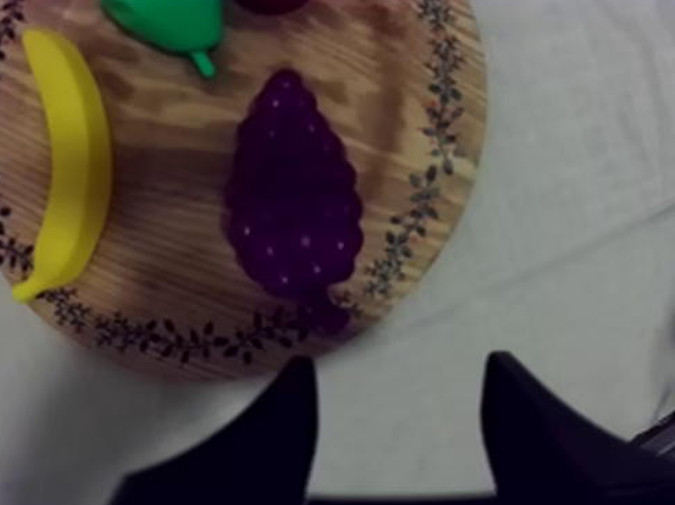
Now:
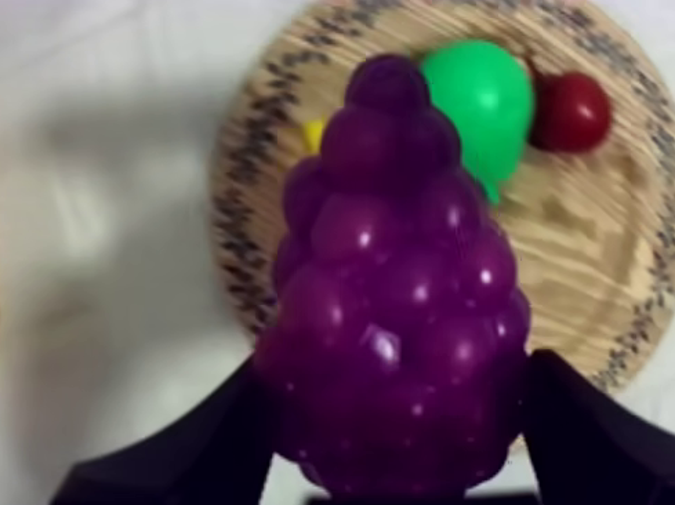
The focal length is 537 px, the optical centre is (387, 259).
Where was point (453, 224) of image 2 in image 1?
moved
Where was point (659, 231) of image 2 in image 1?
[431, 83]
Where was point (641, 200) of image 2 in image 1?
[400, 51]
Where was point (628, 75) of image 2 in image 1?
out of view
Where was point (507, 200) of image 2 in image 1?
[228, 73]
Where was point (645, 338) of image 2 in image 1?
[434, 217]
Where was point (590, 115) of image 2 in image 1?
out of view
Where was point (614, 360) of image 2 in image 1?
[396, 247]
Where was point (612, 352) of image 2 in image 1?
[389, 237]
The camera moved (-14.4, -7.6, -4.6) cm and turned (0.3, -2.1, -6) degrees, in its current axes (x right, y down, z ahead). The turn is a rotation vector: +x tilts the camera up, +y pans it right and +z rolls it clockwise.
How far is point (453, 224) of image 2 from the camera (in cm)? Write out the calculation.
In image 1: it moved, so can't triangulate
Depth by eye ≈ 11.4 cm
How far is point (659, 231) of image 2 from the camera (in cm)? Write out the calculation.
In image 1: (431, 83)
Lens distortion: too large to triangulate
Depth by eye ≈ 34.1 cm
